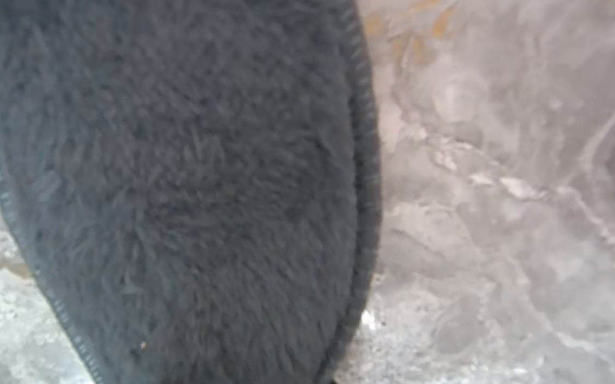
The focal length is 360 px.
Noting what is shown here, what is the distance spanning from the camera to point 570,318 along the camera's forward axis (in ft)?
0.33

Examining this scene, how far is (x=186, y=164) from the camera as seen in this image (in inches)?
2.96

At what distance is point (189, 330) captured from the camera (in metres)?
0.08

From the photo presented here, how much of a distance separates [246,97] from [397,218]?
4.3cm

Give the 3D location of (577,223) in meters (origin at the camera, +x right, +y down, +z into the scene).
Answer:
(0.059, 0.007, 0.093)

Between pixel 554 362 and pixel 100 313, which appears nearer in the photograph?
pixel 100 313

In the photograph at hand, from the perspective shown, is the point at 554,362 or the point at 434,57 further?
the point at 554,362

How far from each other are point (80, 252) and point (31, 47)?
4.3 cm

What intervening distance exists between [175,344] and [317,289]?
3.7cm

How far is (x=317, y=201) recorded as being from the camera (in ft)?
0.27

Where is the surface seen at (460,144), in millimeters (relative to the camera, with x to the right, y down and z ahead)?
(32, -10, 85)

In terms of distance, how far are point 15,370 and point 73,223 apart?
0.05 meters

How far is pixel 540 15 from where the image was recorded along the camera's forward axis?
0.08 metres

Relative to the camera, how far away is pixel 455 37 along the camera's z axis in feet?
0.26

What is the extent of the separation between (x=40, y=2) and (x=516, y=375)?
136 millimetres

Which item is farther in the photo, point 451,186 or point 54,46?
point 451,186

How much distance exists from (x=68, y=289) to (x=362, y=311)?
0.07 metres

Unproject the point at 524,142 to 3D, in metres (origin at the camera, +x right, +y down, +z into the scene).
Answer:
(0.045, -0.010, 0.087)

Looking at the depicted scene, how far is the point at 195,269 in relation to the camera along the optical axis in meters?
0.08

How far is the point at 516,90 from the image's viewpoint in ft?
0.28

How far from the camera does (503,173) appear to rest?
3.46 inches
